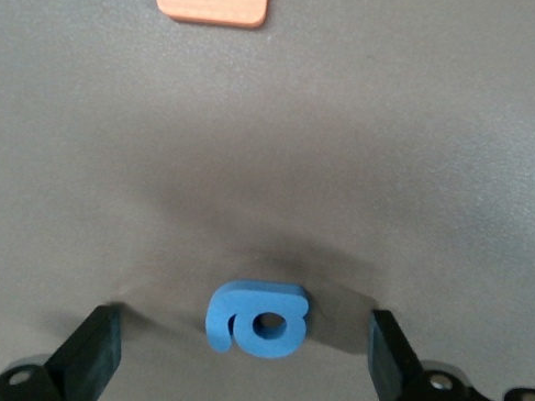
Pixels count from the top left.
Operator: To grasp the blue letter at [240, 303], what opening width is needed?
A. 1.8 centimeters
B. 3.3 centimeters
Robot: B
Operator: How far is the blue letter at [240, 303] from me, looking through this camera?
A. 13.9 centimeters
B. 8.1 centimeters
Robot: A
